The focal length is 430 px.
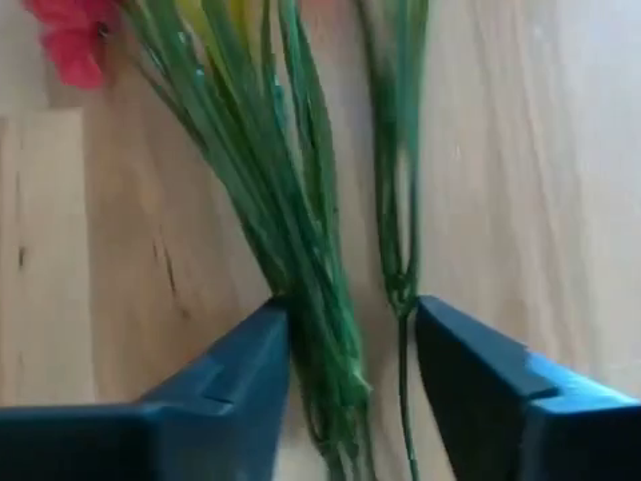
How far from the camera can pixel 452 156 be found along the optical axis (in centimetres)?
11.1

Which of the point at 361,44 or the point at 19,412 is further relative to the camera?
the point at 361,44

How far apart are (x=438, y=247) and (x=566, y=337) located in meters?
0.04

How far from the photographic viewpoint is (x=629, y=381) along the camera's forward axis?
104 millimetres

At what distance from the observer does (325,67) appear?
111 mm

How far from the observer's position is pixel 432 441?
10.3 cm

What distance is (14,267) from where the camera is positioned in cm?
11.7

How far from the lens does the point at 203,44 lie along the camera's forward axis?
10.6cm

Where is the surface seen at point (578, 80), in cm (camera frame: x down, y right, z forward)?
(-4.1, 6.6, 11.0)

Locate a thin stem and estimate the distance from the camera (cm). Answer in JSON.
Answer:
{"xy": [401, 286], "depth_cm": 10.5}

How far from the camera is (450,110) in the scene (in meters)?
0.11

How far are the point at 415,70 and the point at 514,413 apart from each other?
0.280 feet

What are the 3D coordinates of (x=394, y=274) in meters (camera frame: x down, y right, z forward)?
(0.008, 0.018, 0.106)

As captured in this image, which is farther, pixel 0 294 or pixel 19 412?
pixel 0 294

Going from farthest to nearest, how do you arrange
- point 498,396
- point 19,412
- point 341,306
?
1. point 341,306
2. point 498,396
3. point 19,412

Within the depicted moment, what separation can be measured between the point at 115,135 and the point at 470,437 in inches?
4.36

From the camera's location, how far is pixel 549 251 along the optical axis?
107mm

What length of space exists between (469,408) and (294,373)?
43 mm
